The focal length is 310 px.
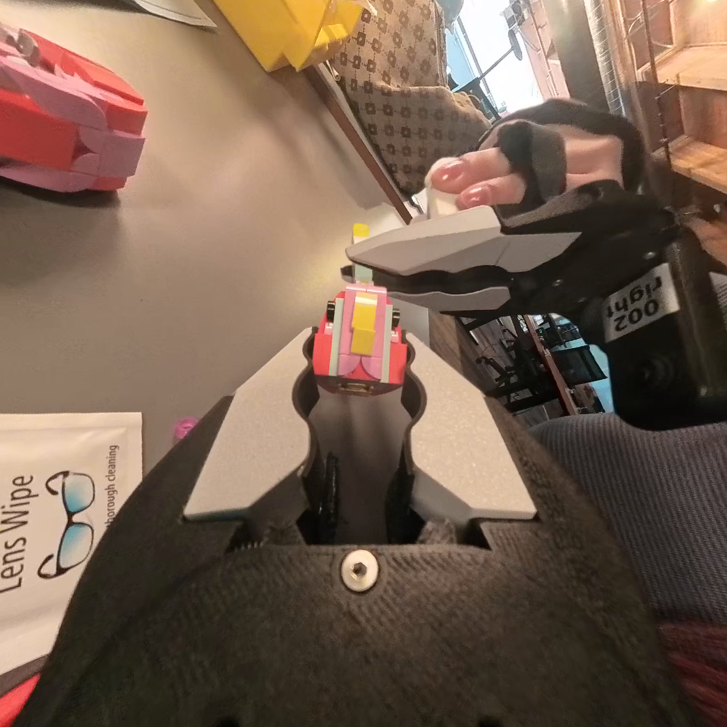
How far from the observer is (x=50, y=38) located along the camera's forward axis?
130 millimetres

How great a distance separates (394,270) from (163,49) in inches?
8.22

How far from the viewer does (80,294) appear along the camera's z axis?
10.1 centimetres

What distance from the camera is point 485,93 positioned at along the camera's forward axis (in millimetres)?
4523

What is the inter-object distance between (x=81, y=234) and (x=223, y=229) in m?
0.07

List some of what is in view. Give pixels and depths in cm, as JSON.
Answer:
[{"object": "white sachet", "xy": [59, 511], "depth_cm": 7.8}, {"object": "grey tabletop", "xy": [220, 220], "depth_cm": 16.7}, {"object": "brick-built bird", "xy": [359, 346], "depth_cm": 10.8}, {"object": "yellow box", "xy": [291, 27], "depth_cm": 26.3}]

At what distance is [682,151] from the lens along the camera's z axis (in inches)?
163.45

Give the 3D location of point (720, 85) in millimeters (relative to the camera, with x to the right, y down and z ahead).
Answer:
(3628, -2831, 3101)

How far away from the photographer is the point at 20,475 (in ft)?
0.25

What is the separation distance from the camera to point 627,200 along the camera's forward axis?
0.12 meters

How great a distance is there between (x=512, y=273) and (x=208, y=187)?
0.571 ft

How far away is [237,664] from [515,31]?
664.5 centimetres

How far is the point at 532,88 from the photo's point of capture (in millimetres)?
4550

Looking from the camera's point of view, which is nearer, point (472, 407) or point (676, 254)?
point (472, 407)

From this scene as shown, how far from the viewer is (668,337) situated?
14.5cm

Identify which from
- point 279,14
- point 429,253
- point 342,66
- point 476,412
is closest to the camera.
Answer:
point 476,412

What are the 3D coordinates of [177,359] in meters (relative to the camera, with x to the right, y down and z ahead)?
(-0.072, -0.002, 0.118)

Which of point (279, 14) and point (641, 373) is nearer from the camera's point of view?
point (641, 373)
